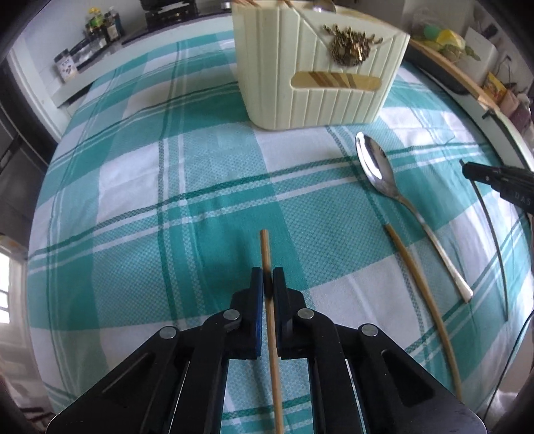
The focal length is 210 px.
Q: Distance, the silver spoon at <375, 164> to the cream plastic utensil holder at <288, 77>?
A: 10.6 centimetres
